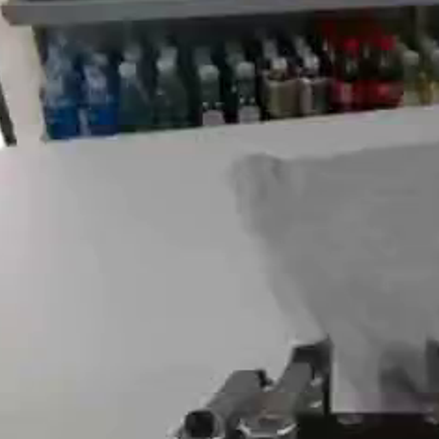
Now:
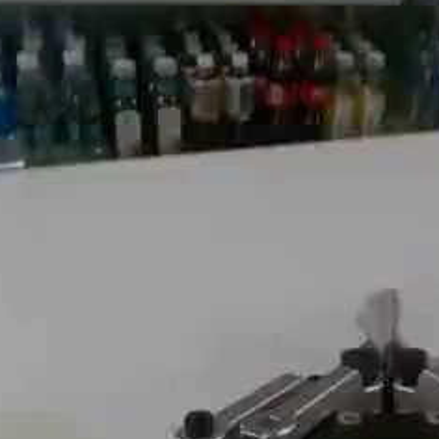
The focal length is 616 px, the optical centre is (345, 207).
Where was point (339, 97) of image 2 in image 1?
[405, 93]
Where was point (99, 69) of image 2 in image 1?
[189, 76]
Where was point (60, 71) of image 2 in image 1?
[155, 77]
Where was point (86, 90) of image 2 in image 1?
[177, 93]
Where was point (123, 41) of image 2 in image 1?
[209, 50]
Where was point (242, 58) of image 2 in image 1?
[313, 60]
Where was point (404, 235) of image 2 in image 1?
[381, 181]
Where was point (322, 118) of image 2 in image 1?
hidden
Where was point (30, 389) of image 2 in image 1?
[81, 272]
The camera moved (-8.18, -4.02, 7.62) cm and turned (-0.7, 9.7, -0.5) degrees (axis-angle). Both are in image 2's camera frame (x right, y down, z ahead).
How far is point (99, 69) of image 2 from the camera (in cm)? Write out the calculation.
Match in image 1: (189, 76)
Lens distortion: small
Without the rotation = (189, 76) rotated by (0.7, -9.7, 0.5) degrees = (73, 58)
Disparity in x = 73 − 99 = -26 px
Pixels from centre = 73 − 345 = -272 px
Depth = (focal length × move right − pixels from centre × move ahead) ÷ disparity = (616 × (-8.18) − (-272) × 7.62) ÷ (-26) = (-5038.88 − (-2072.64)) ÷ (-26) = -2966.24 ÷ (-26) = 114.1 cm
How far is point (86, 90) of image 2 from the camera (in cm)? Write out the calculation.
Match in image 1: (177, 93)
Lens distortion: small
Without the rotation = (177, 93) rotated by (0.7, -9.7, 0.5) degrees = (59, 76)
Disparity in x = 59 − 86 = -27 px
Pixels from centre = 59 − 345 = -286 px
Depth = (focal length × move right − pixels from centre × move ahead) ÷ disparity = (616 × (-8.18) − (-286) × 7.62) ÷ (-27) = (-5038.88 − (-2179.32)) ÷ (-27) = -2859.56 ÷ (-27) = 105.9 cm
